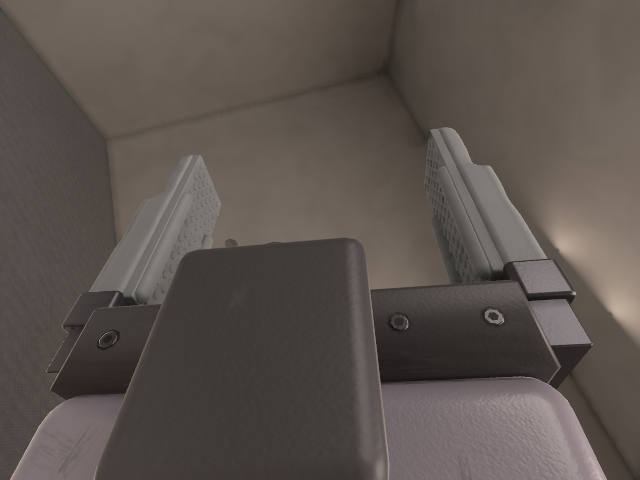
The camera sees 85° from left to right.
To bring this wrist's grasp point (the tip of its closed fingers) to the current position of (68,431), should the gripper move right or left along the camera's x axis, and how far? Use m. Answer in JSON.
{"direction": "left", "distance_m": 0.042}

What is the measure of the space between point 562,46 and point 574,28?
0.095 meters

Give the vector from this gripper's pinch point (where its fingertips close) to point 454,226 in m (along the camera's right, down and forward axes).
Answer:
(0.047, 0.026, -0.038)

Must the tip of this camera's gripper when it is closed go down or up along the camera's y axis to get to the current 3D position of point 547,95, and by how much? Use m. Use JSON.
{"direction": "up", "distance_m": 0.780}

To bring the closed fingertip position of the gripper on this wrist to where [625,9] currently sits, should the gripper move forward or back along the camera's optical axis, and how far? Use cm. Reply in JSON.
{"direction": "forward", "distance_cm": 133.4}

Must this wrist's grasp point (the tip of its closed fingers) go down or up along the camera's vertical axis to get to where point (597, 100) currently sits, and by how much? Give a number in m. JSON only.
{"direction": "up", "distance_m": 0.650}

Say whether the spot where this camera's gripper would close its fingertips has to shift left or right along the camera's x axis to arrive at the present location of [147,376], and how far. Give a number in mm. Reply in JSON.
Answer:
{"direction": "left", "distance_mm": 20}

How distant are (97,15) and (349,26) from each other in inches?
78.09

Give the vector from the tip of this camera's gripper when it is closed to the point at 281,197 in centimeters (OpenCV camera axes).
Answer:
(-33.4, -34.0, 291.0)

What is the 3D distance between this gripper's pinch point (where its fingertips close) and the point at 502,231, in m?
0.084

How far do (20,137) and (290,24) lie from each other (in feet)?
7.017

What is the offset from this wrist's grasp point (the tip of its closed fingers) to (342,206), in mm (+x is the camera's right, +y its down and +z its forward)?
(196, -258, 2869)

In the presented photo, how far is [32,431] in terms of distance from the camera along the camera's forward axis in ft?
4.867

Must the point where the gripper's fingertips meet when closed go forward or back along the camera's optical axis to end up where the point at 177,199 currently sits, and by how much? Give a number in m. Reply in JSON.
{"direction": "back", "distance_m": 0.028}

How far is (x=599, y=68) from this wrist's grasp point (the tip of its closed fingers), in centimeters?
215.2

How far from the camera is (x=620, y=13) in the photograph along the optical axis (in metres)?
1.511

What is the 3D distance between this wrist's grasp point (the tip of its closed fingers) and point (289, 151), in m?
3.244

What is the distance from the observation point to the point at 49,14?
7.733 ft

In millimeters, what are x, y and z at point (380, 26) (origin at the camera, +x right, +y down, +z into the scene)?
(562, -1984, 3261)

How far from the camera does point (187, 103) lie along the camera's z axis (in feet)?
10.801
